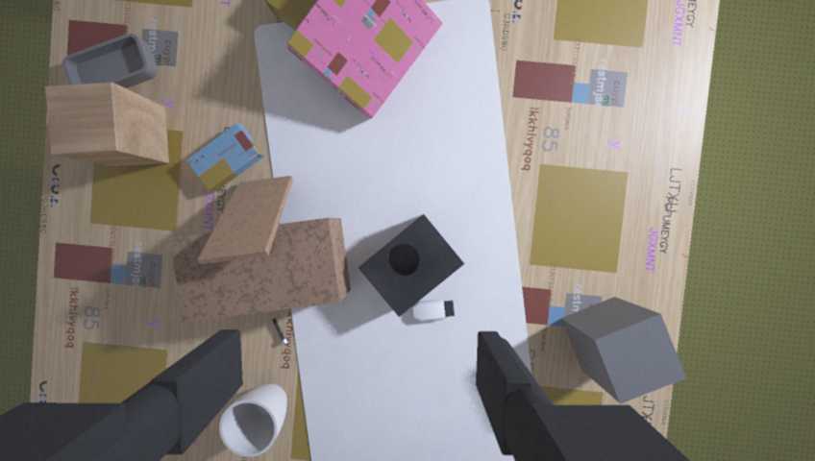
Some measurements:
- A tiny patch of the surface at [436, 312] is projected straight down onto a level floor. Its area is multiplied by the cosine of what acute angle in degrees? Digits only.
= 1
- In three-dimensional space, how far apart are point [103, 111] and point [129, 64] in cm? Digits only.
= 7.9
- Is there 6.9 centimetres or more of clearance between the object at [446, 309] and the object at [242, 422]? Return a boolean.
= true
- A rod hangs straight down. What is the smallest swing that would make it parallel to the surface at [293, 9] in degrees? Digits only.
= 90
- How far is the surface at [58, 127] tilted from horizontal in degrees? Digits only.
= 0
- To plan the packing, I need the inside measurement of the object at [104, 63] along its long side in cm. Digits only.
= 6.5
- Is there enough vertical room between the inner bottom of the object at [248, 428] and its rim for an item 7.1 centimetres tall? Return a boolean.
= false
